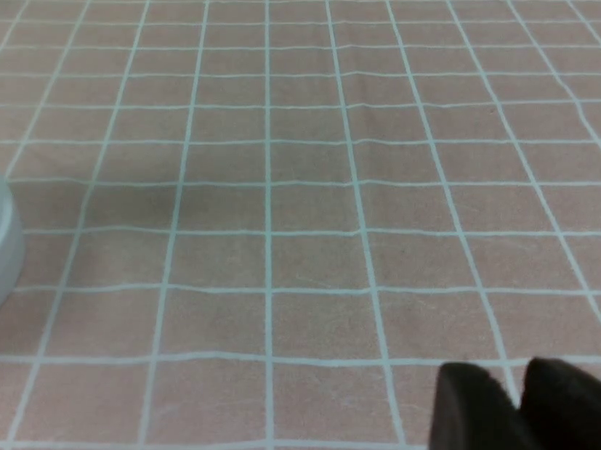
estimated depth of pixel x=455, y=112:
40.9 centimeters
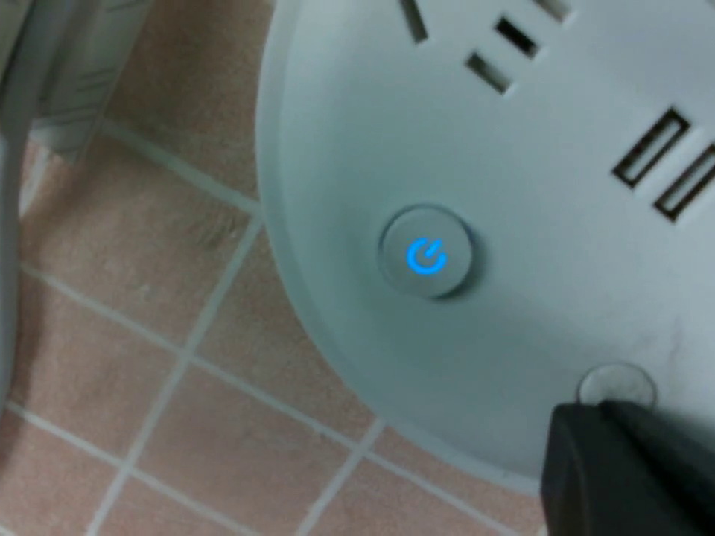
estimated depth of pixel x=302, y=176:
12.0 centimeters
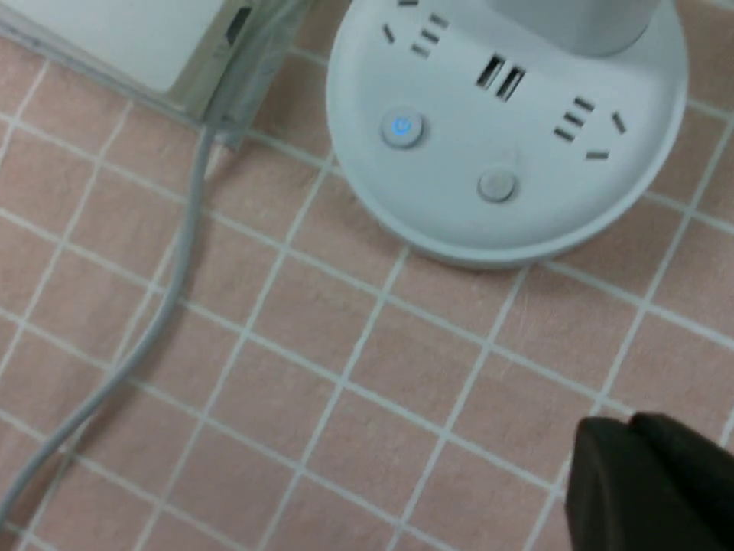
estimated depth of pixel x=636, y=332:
28.3 centimeters
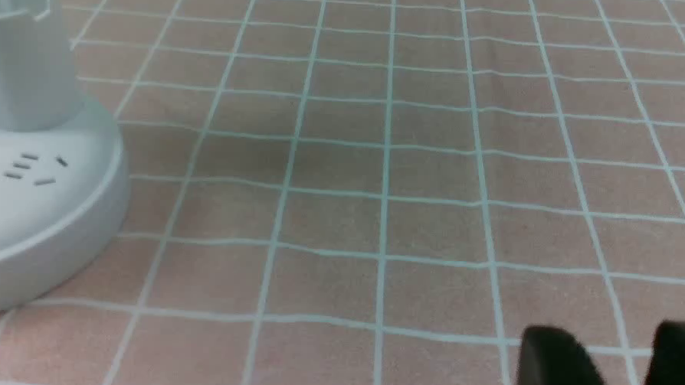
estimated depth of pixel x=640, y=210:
32.6 centimeters
